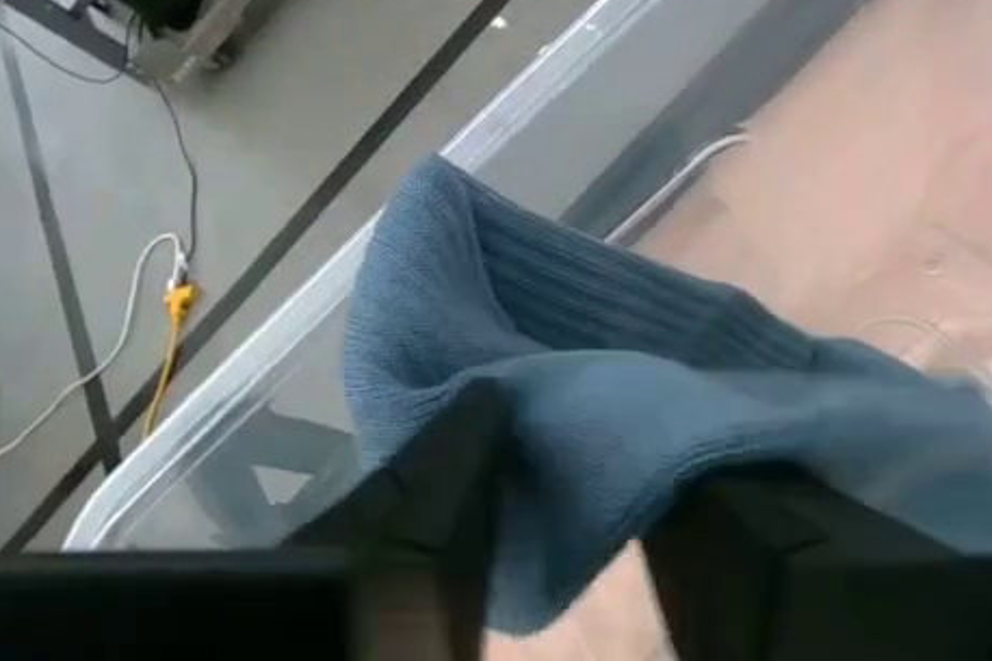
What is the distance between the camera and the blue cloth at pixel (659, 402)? It's roughly 8.3 cm from the lens.
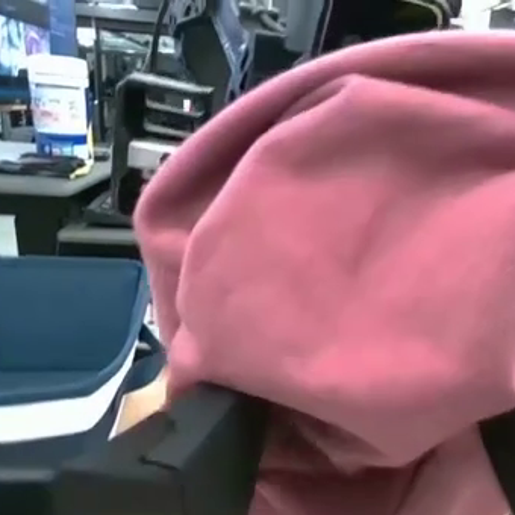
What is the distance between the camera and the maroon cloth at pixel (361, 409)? It's roughly 7.4 cm from the lens.
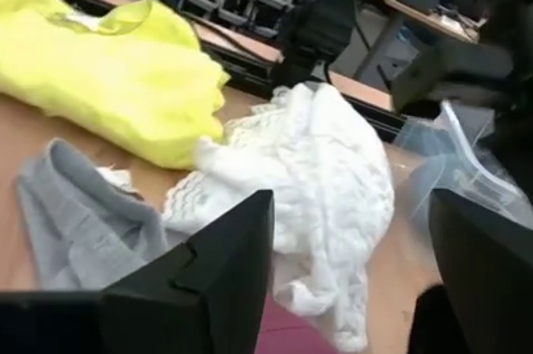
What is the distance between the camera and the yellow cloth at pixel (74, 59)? It's roughly 39.8 cm from the lens.
